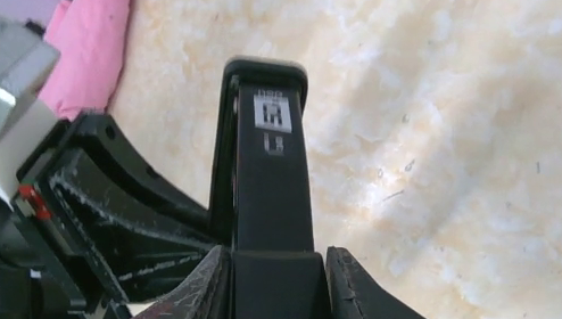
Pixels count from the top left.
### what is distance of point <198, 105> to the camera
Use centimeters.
54.0 centimeters.

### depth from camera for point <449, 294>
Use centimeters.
33.7 centimeters.

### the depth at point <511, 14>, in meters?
0.351 meters.

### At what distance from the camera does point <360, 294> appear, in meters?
0.101 meters.

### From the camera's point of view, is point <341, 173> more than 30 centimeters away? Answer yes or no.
Yes.

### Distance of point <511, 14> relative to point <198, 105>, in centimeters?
32.0 centimeters.

